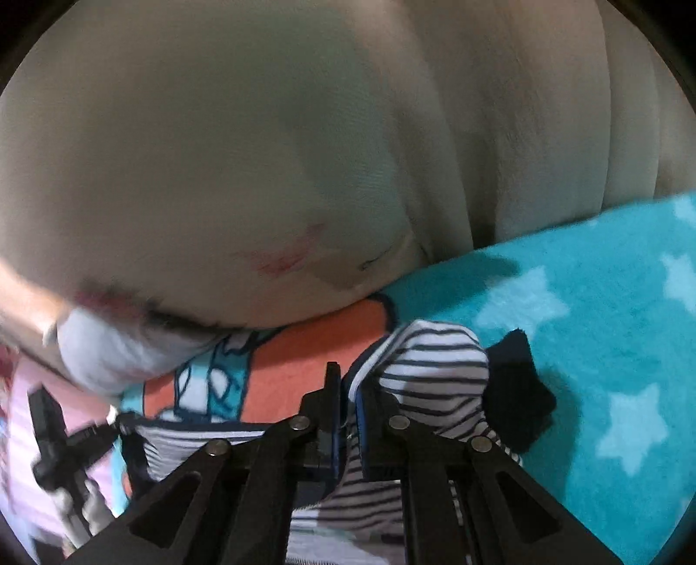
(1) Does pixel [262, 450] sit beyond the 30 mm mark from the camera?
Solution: Yes.
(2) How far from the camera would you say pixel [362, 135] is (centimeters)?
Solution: About 8.9 cm.
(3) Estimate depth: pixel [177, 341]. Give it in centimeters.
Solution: About 25.1 cm.
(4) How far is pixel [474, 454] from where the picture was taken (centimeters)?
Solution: About 6.1 cm.
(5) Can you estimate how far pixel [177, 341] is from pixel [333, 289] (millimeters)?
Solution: About 196 mm.
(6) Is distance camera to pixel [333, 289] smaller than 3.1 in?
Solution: No.
